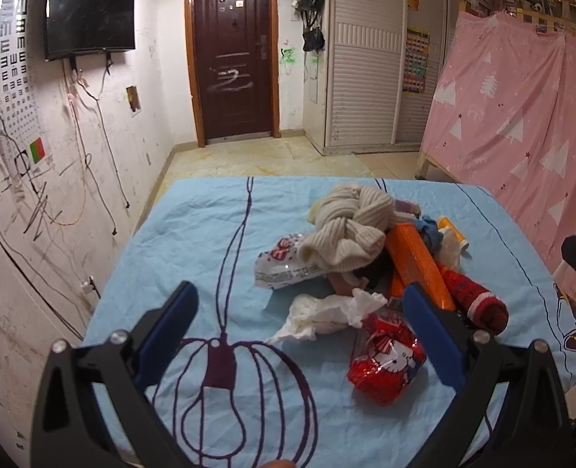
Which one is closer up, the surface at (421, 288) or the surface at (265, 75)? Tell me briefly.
The surface at (421, 288), it seems.
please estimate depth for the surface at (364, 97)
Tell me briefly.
Roughly 187 centimetres from the viewpoint.
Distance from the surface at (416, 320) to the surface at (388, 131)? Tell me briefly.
Somewhere around 248 centimetres.
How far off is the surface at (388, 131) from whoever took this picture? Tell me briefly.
About 215 centimetres.
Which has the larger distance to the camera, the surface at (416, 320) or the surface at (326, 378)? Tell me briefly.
Farther: the surface at (326, 378)
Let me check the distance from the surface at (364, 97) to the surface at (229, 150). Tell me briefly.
Around 138 centimetres, point to point.
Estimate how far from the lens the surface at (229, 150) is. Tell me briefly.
233 centimetres, roughly.
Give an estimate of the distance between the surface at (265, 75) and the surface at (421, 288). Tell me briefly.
About 260 centimetres.
